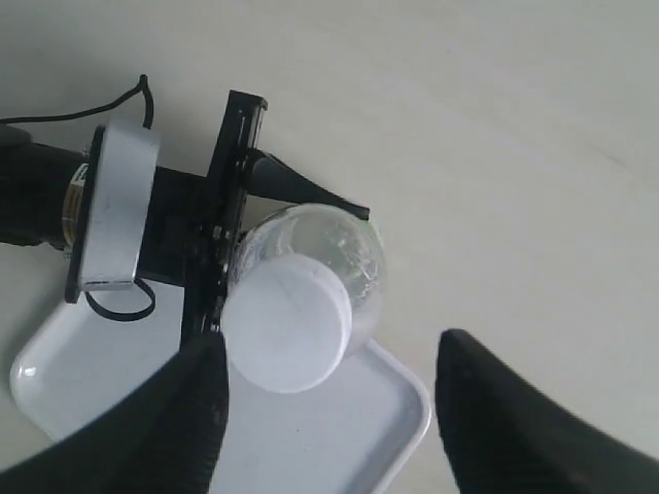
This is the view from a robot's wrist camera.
depth reading for the cap at x=288, y=320: 150 millimeters
the spot at pixel x=49, y=472 camera depth: 65 millimeters
depth order the spot at pixel x=117, y=152 vs the spot at pixel x=184, y=164 - farther: the spot at pixel x=184, y=164
the spot at pixel x=268, y=456 distance from viewpoint: 366 millimeters
estimated 3D distance, the cap at x=288, y=320 to the spot at pixel x=184, y=164: 274 millimeters
distance the spot at pixel x=268, y=456 to the spot at pixel x=351, y=63: 300 millimeters
camera range to the spot at pixel x=351, y=63: 397 millimeters
